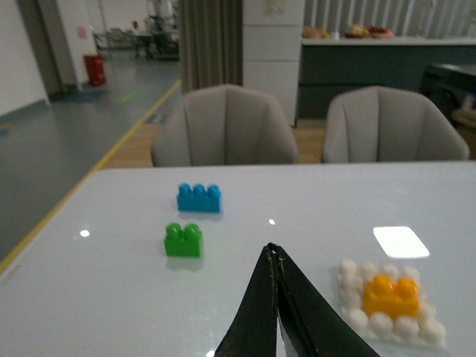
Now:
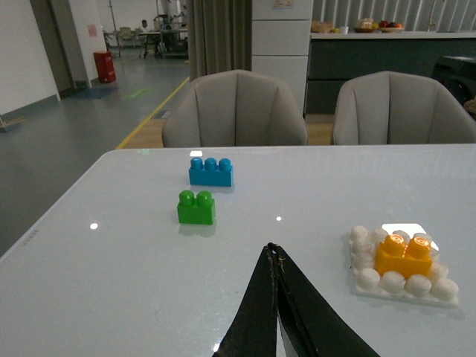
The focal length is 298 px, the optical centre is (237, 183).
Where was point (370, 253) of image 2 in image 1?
[358, 292]
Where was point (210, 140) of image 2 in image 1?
[200, 157]
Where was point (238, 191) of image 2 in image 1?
[227, 216]
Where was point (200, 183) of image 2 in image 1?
[188, 209]
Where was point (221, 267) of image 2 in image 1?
[208, 306]
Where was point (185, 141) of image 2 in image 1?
[175, 157]
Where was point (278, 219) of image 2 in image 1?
hidden
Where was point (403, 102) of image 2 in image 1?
[392, 117]
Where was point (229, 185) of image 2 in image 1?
[218, 211]
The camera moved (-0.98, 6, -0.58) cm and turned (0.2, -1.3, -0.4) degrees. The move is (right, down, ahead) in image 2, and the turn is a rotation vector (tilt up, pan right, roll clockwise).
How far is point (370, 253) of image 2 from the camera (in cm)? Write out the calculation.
Match in image 1: (358, 292)
Lens distortion: small
With the camera's turn undone = (358, 292) rotated by (-0.2, 1.3, 0.4) degrees = (365, 295)
Disparity in y = 295 - 253 = 42 px
Pixels from centre = 295 - 183 = 112 px
Depth = (focal length * move down - pixels from centre * move ahead) / disparity = (298 * 6 - 112 * (-0.58)) / 42 = (1788 - (-64.96)) / 42 = 1852.96 / 42 = 44.1 cm
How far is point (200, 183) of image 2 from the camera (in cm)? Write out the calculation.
Match in image 1: (188, 209)
Lens distortion: small
With the camera's turn undone = (188, 209) rotated by (-0.2, 1.3, 0.4) degrees = (195, 210)
Disparity in y = 210 - 183 = 27 px
Pixels from centre = 210 - 183 = 27 px
Depth = (focal length * move down - pixels from centre * move ahead) / disparity = (298 * 6 - 27 * (-0.58)) / 27 = (1788 - (-15.66)) / 27 = 1803.66 / 27 = 66.8 cm
